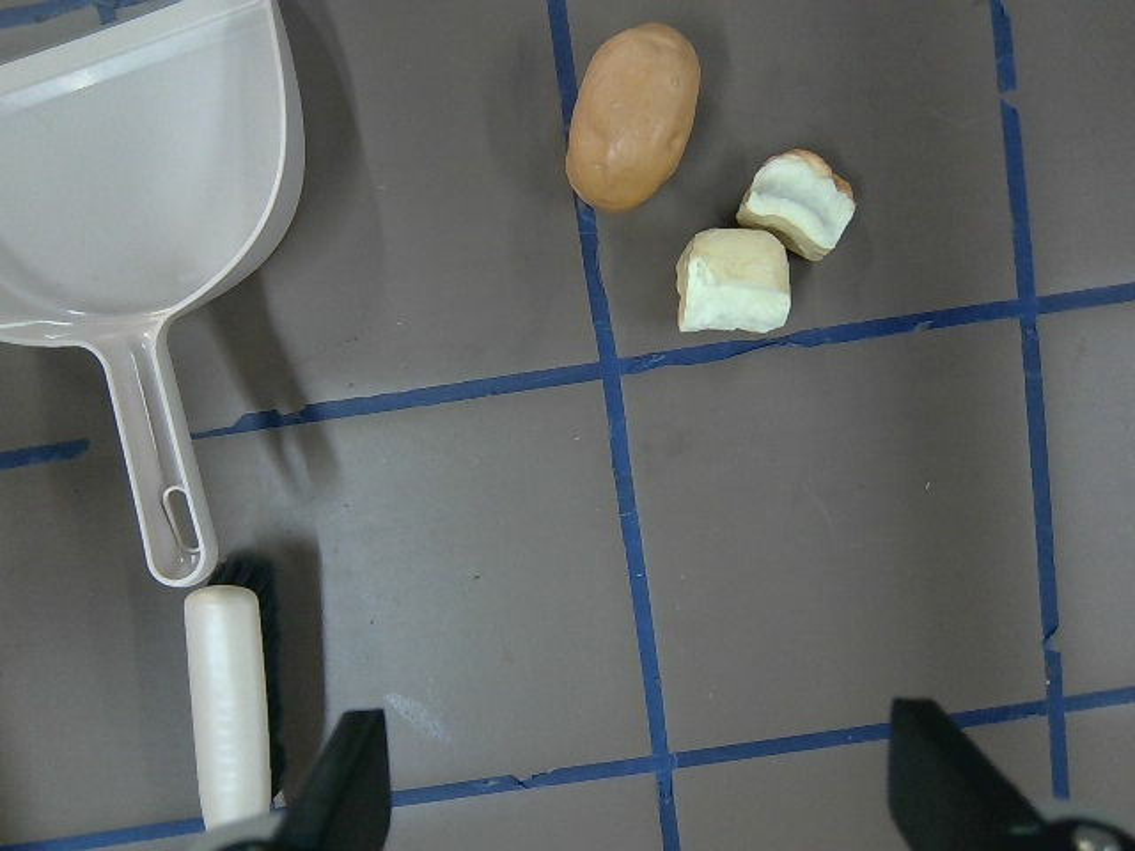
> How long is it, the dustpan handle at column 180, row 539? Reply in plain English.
5.0 inches, roughly.
